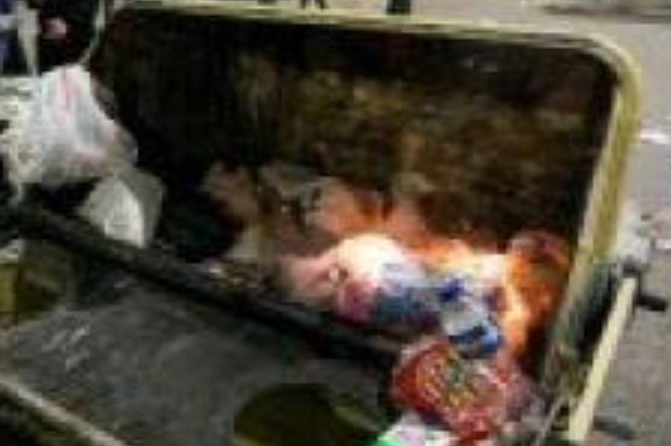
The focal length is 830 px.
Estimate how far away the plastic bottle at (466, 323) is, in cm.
221.7
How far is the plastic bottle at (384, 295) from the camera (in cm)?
256.4
